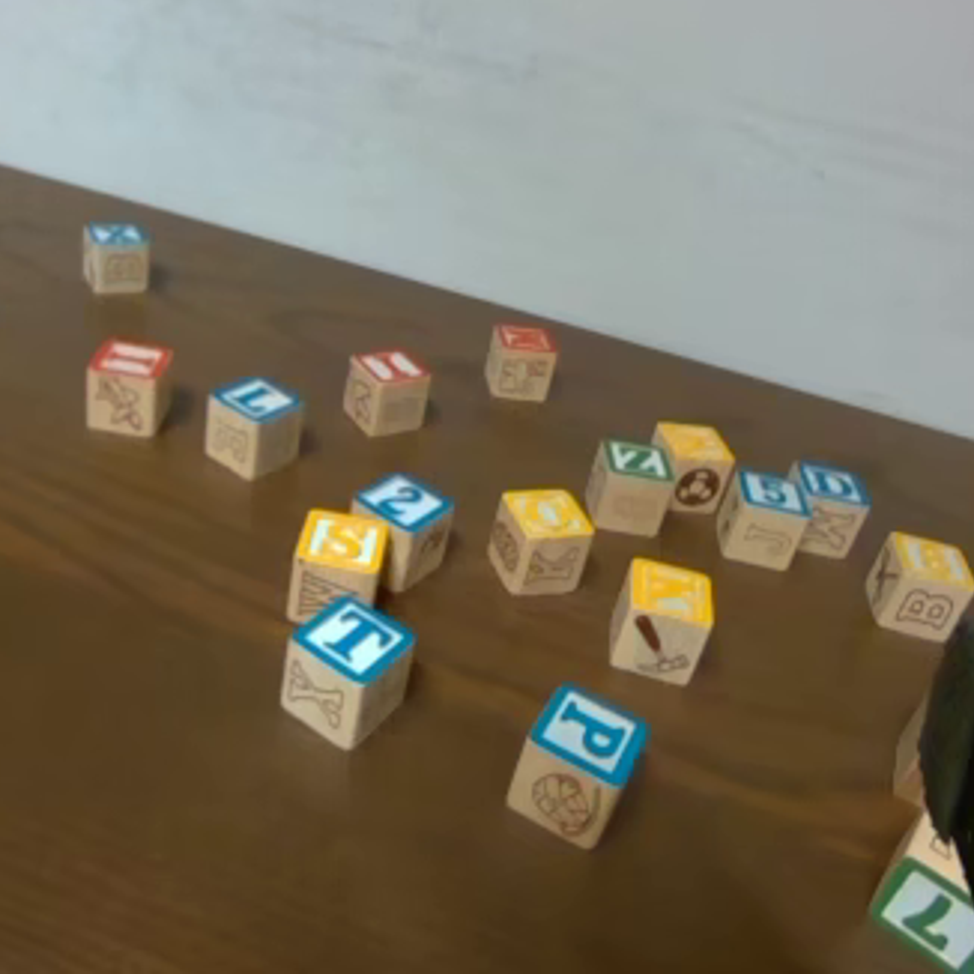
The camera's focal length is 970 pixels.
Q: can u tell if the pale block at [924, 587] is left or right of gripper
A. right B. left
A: A
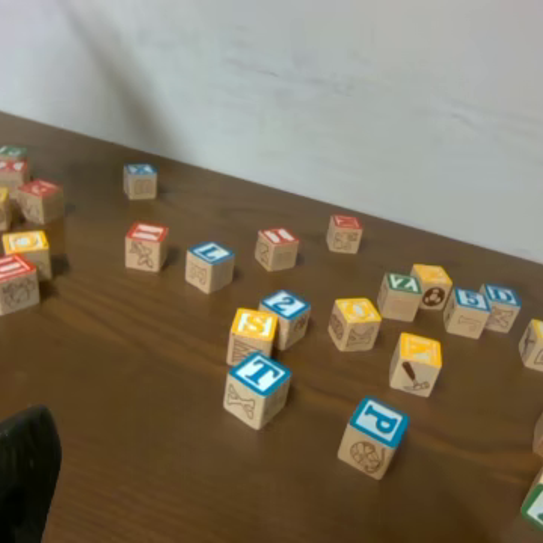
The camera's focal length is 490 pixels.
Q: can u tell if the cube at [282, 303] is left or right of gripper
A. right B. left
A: B
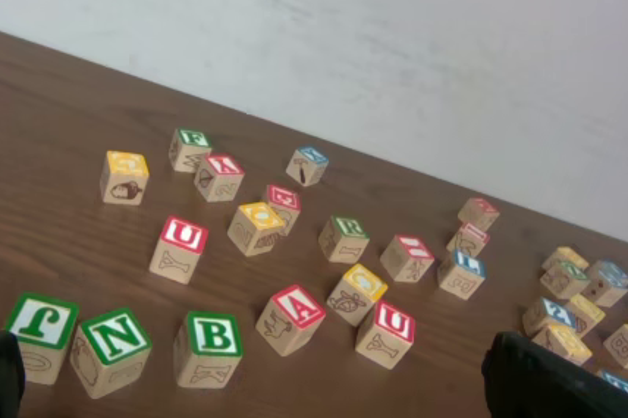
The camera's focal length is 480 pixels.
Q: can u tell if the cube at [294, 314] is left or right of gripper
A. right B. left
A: A
